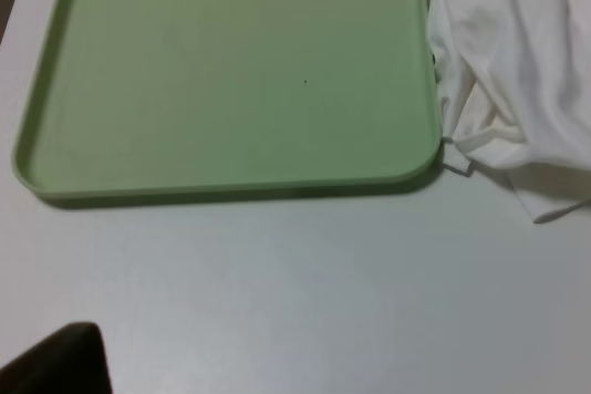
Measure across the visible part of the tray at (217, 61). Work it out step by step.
Real size: about 23.7 cm
Opposite edges: (38, 66), (426, 47)
Apparent size = sqrt((426 - 38)^2 + (66 - 47)^2) = 388 px
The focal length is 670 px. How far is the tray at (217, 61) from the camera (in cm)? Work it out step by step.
Depth = focal length * real size / apparent size = 670 * 23.7 / 388 = 40.9 cm
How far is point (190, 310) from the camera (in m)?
0.340
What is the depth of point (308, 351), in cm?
32.8
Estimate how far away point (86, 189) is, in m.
0.367
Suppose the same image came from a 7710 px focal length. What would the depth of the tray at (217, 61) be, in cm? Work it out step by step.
Depth = focal length * real size / apparent size = 7710 * 23.7 / 388 = 470.9 cm
